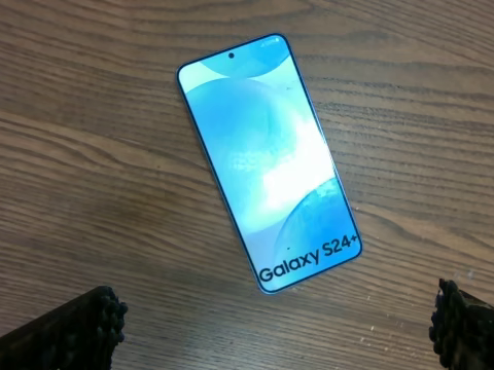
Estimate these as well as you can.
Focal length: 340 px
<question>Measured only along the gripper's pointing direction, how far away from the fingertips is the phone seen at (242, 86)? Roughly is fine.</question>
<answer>around 15 centimeters</answer>
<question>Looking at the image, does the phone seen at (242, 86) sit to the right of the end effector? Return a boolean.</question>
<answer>false</answer>
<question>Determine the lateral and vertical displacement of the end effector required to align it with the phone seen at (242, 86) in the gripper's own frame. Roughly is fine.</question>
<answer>left: 2 centimeters / up: 4 centimeters</answer>
